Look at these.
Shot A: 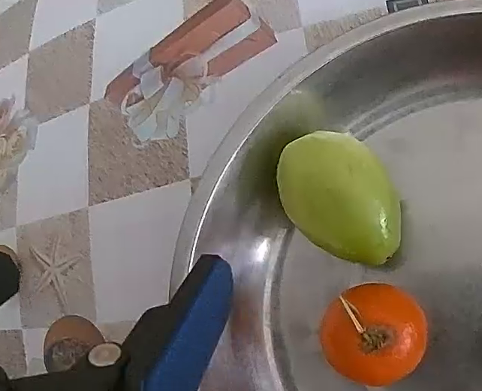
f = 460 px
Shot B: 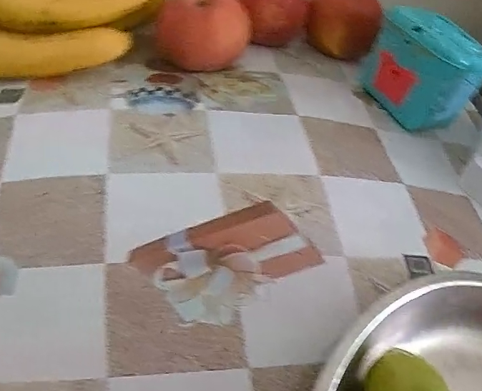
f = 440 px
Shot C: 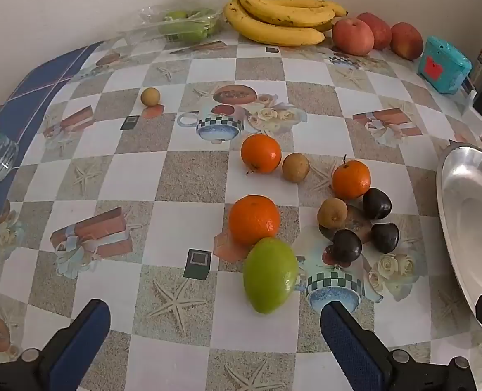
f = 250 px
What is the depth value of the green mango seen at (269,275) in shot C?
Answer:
159 millimeters
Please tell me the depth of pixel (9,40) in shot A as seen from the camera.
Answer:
313 millimeters
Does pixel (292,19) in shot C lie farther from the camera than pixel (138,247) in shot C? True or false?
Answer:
true
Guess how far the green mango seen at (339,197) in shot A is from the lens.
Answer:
148 millimeters
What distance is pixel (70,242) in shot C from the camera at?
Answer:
207 millimeters
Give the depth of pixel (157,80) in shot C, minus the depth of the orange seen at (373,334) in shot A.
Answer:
186 millimeters
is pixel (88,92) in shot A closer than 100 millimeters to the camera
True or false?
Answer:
false
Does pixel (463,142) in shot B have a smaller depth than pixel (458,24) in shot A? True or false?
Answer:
false
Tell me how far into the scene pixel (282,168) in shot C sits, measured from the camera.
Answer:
224 millimeters
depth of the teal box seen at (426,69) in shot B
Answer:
303 millimeters
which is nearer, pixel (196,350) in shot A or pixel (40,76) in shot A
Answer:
pixel (196,350) in shot A
